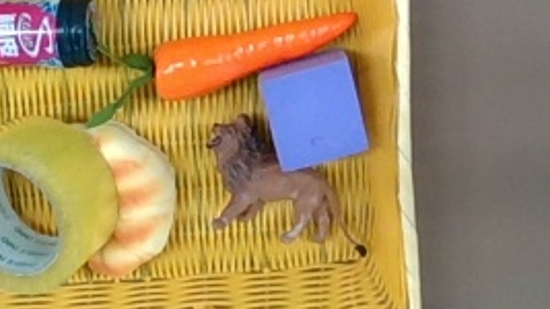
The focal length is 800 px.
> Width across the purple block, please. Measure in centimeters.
5.8
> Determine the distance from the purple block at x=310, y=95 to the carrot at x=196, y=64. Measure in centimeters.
8.0
